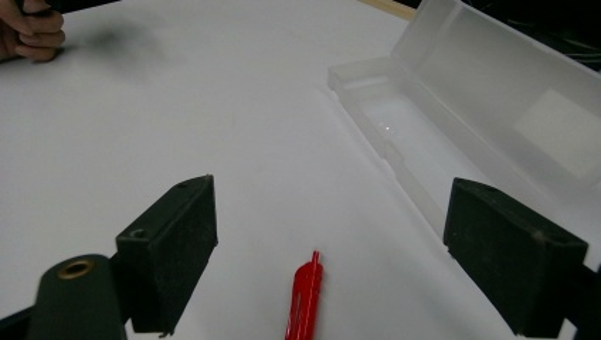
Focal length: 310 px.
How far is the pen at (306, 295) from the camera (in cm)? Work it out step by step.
True size ≈ 1.5 cm
Edge pixels: (292, 294), (319, 297)
Apparent size = √((319 − 292)² + (297 − 294)²) = 27 px
Depth = focal length × true size / apparent size = 310 × 1.5 / 27 = 17.2 cm
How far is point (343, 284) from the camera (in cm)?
18.5
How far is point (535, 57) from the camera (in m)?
0.21
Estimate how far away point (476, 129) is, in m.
0.26
